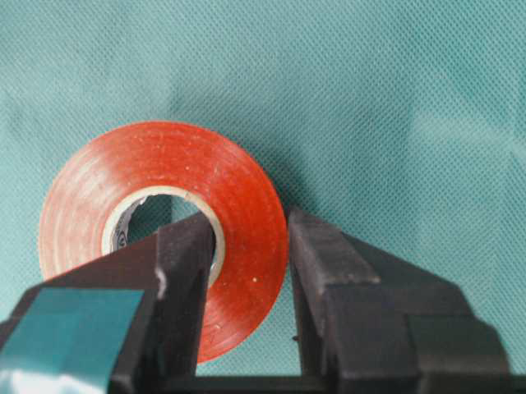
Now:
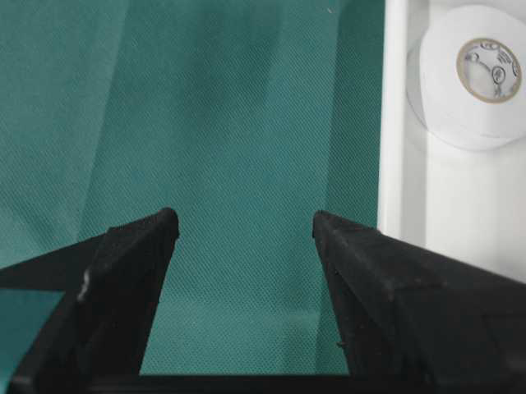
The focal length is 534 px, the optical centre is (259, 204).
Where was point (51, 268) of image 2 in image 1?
on the gripper
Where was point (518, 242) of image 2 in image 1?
out of view
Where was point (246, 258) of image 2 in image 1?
out of view
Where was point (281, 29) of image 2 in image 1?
out of view
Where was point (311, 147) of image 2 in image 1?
out of view
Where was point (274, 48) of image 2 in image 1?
out of view
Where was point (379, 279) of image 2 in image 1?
on the gripper
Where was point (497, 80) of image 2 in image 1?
out of view
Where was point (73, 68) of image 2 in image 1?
out of view
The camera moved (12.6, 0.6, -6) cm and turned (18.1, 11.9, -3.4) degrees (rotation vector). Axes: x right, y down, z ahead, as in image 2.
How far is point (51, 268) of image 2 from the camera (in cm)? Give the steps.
Match in image 1: it moves with the camera, so can't triangulate
Estimated depth ~ 9.9 cm
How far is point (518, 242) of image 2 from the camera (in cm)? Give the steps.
Match in image 1: out of view, so can't triangulate
Estimated depth ~ 27.9 cm
